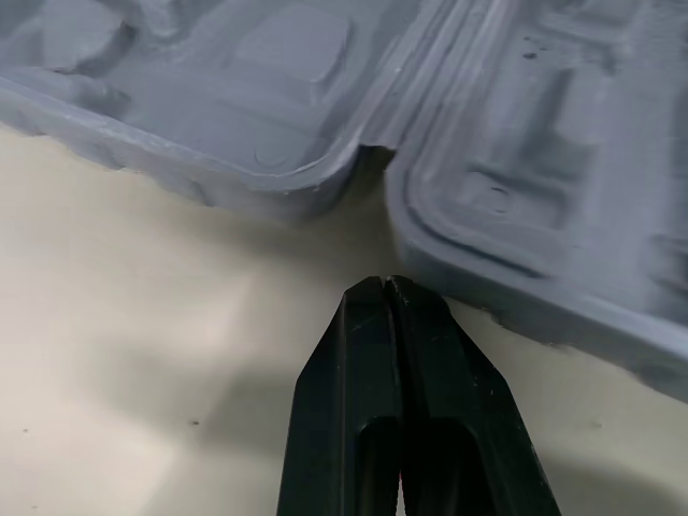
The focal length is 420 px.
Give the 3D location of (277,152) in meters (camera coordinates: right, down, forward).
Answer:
(-0.014, -0.023, 0.093)

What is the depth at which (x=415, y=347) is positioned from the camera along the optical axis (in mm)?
66

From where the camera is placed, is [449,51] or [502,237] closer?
[502,237]

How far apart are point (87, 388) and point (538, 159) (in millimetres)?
113

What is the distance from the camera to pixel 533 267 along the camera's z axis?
0.076m

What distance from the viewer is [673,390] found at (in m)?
0.077

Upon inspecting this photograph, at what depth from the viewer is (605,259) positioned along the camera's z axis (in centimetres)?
8.2

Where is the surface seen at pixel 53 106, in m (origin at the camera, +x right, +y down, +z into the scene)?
(-0.062, -0.032, 0.090)

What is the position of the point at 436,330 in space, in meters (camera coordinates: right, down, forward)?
(0.015, 0.012, 0.069)

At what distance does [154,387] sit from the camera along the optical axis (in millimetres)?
92

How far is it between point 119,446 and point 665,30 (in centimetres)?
17.3

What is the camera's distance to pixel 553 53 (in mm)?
110

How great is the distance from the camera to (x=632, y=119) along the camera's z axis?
10.3 centimetres

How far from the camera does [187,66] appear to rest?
0.350ft

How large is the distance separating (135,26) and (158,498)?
0.115m

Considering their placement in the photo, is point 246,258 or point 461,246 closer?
point 461,246

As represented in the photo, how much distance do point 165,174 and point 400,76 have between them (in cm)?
5.7

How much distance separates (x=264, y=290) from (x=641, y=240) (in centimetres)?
8.2

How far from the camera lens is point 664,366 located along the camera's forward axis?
0.237 feet
